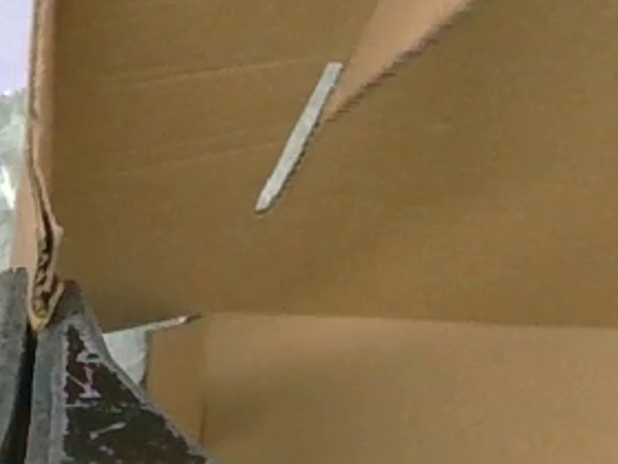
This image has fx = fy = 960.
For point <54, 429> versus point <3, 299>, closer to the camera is point <54, 429>.
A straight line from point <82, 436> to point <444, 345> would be 26.9 cm long.
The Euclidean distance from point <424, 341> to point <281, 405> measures 5.7 cm.
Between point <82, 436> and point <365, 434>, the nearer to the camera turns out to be point <82, 436>.
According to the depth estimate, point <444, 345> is 34.4 cm from the camera.
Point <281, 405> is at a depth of 31.4 cm.
